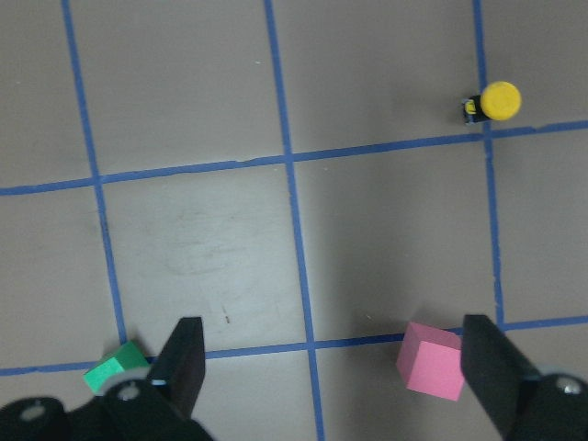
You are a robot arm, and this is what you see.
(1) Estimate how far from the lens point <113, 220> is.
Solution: Roughly 532 mm.
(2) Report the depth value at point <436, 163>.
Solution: Its depth is about 514 mm.
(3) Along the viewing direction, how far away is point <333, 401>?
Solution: That's 551 mm.
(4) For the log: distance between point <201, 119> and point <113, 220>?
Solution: Around 167 mm, point to point.
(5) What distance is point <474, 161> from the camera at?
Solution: Depth: 513 mm.
